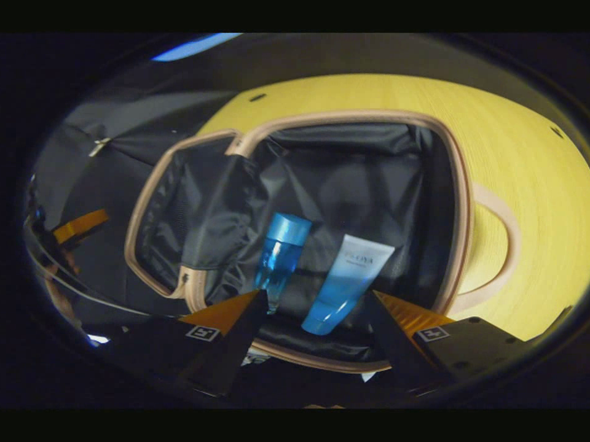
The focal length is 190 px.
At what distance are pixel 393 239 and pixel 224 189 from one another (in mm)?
204

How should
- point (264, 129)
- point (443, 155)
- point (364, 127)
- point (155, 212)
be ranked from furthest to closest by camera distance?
point (155, 212) > point (264, 129) > point (364, 127) > point (443, 155)

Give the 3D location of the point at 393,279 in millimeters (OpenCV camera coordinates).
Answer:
(108, 72, 174)

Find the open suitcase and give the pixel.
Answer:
[461, 202]

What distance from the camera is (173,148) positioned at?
12.24 inches

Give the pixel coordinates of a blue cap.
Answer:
(291, 228)

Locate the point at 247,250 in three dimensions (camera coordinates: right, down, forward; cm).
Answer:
(-6.4, 4.3, 24.0)

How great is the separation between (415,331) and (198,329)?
116 mm

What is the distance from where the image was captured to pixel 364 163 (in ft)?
0.704

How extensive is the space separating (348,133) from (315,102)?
204 millimetres

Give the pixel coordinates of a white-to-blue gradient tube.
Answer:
(348, 282)

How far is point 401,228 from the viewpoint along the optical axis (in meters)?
0.183

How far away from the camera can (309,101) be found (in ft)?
1.031

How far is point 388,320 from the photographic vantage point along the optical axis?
3.64 inches

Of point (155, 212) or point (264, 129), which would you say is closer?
point (264, 129)

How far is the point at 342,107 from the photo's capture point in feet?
0.909

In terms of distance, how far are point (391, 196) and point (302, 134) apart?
0.144m

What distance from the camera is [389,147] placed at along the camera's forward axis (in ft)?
0.612

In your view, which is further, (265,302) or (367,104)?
(367,104)

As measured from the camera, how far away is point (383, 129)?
17.1cm
